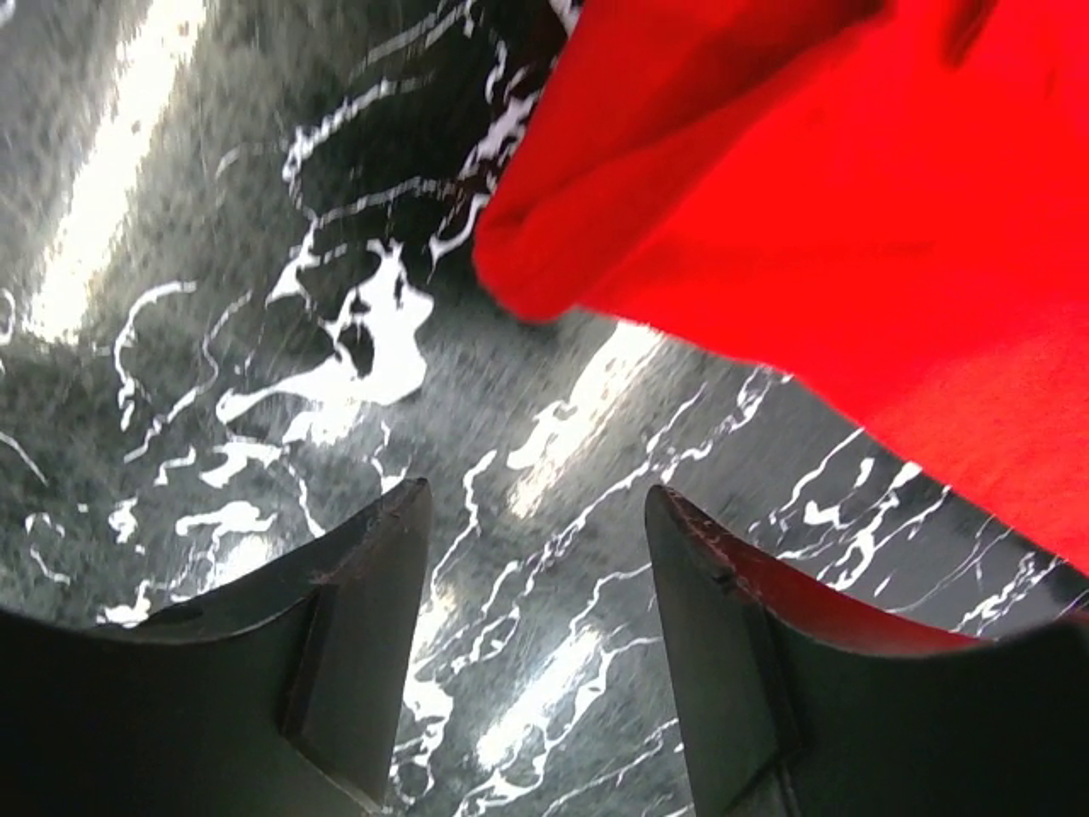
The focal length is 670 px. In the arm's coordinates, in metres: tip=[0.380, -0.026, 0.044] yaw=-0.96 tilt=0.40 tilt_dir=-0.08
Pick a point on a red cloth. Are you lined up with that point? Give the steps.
Red cloth: at (834, 191)
Spot straight below the gripper: (507, 423)
Error right in the picture ≈ 0.073 m
Error up in the picture ≈ 0.060 m
Picture right, in the arm's axes = (cos(yaw), sin(yaw)) = (cos(-0.96), sin(-0.96)) = (0.574, -0.819)
Picture up, in the arm's axes = (-sin(yaw), cos(yaw)) = (0.819, 0.574)
Move = error right × picture right + error up × picture up = 0.073 × (0.574, -0.819) + 0.060 × (0.819, 0.574) = (0.091, -0.025) m
Goal = tip + move = (0.380, -0.026) + (0.091, -0.025) = (0.471, -0.051) m
Distance to move = √(0.091² + (-0.025)²) = 0.094 m
Lined up (within 0.02 m)? 0.094 ≥ 0.02, so no
